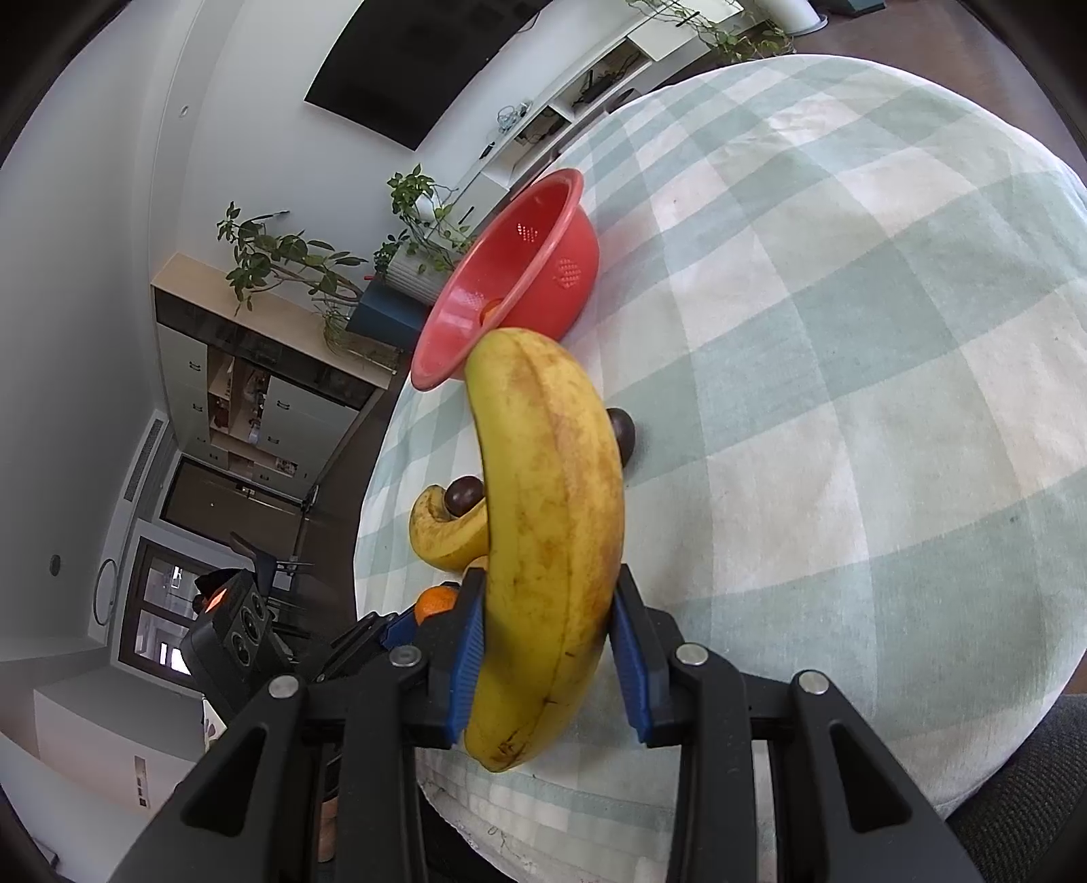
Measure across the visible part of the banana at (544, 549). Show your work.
Real size: about 3.1 cm
Endpoints: (490, 549), (622, 549)
Apparent size = 622 - 490 = 132 px
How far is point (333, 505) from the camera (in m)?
3.463
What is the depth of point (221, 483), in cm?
460.4
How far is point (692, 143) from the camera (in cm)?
22.4
